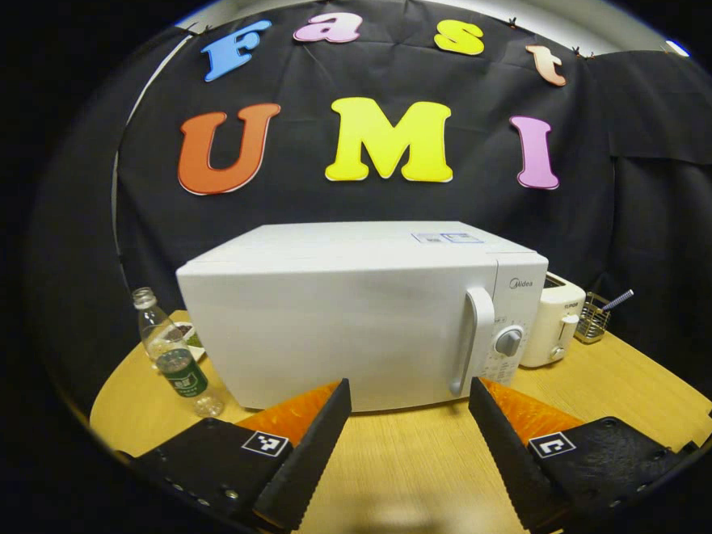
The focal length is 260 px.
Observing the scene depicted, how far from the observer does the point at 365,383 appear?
0.872 feet

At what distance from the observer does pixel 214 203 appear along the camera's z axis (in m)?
0.592

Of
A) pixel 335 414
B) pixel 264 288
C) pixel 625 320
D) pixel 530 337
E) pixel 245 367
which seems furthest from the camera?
pixel 625 320

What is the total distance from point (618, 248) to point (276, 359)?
110.7 centimetres

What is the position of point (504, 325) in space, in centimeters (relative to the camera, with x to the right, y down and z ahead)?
(15.8, 7.3, 23.9)

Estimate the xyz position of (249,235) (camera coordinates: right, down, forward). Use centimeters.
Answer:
(-16.4, -5.3, 36.7)

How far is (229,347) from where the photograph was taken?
23.9cm

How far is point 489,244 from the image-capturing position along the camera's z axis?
277 millimetres

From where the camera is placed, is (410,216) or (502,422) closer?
(502,422)

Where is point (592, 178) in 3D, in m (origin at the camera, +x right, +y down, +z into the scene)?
(0.827, -0.389, 0.589)

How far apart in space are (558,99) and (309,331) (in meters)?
1.074

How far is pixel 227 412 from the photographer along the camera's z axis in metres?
0.293

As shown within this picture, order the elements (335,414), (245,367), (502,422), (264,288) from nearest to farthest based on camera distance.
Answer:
(502,422), (335,414), (264,288), (245,367)

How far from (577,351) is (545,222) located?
0.506 m

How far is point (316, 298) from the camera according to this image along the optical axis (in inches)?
8.90

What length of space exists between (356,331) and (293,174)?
1.712ft

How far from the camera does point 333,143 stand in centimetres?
59.9

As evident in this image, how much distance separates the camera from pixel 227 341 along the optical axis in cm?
23.6

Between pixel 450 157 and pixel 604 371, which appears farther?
pixel 450 157

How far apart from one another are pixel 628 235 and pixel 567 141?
0.454 meters

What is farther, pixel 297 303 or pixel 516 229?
pixel 516 229

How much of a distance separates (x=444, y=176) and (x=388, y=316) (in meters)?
0.558

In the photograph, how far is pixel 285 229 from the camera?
0.412 meters
